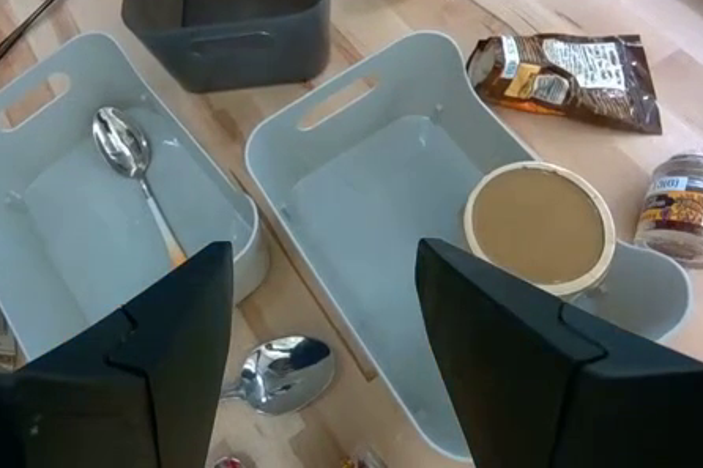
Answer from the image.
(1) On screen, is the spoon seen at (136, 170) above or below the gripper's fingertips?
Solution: above
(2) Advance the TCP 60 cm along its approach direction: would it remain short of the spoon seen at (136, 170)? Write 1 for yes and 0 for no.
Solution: 0
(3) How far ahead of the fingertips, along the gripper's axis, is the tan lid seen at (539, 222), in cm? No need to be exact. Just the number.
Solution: 9
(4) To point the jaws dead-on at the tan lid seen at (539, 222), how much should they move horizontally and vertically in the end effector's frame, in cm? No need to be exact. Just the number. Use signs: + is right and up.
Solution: (+9, -3)
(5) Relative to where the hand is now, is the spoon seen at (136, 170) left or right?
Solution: left
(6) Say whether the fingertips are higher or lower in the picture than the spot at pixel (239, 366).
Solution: higher
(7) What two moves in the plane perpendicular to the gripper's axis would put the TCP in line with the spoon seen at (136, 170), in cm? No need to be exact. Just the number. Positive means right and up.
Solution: (-12, -7)
